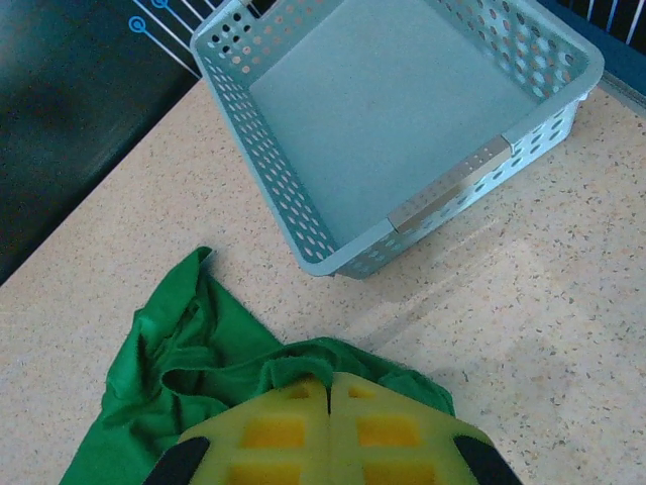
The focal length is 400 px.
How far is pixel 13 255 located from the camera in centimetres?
57.7

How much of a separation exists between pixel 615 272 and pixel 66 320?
577mm

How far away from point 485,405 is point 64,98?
52.9cm

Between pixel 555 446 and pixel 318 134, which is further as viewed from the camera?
pixel 318 134

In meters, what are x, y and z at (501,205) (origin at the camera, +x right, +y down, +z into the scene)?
(0.131, -0.030, 0.293)

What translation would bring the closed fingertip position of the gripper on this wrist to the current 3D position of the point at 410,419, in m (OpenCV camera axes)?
(0.014, -0.004, -0.023)

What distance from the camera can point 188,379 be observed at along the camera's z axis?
347 millimetres

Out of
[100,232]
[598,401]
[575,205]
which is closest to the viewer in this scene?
[598,401]

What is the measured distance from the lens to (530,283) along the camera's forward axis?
271 millimetres

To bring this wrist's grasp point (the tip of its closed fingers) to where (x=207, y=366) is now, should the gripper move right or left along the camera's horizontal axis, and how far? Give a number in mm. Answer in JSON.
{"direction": "left", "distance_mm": 104}

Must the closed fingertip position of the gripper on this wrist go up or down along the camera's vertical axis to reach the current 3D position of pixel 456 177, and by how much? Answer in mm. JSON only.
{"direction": "up", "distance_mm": 74}

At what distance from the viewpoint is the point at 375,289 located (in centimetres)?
32.1

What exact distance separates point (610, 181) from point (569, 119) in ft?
0.17

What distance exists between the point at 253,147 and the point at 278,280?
121 mm

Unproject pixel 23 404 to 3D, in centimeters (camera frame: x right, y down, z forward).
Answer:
(-38.0, 19.9, 49.4)

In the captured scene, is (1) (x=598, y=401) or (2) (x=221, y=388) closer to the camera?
(1) (x=598, y=401)

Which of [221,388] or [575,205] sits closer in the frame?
[575,205]

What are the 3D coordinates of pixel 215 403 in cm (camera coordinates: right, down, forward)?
(-9.3, 13.3, 33.4)

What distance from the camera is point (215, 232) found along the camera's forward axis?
1.369ft

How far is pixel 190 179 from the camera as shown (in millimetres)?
455

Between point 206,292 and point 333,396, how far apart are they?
330 mm

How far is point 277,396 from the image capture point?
77 millimetres

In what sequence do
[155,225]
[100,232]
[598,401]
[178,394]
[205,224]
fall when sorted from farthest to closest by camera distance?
[100,232] → [155,225] → [205,224] → [178,394] → [598,401]

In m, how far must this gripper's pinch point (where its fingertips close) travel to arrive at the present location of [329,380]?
0.01

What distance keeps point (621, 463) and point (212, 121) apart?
18.56 inches

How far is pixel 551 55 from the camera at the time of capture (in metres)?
0.24

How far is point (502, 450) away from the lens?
25.5 centimetres
